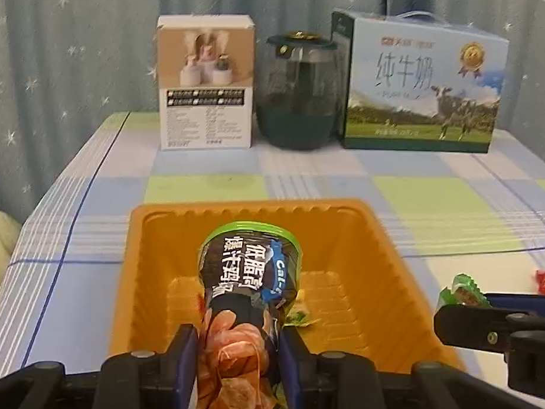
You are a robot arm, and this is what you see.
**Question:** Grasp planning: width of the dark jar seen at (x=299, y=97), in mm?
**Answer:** 103

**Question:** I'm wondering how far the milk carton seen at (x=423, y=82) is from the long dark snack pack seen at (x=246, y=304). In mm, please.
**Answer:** 591

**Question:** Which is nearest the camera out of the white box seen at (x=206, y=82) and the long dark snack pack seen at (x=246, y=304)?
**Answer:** long dark snack pack

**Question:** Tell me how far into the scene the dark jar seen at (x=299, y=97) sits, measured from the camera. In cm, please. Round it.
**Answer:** 62

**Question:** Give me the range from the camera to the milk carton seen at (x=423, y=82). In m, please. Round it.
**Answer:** 0.61

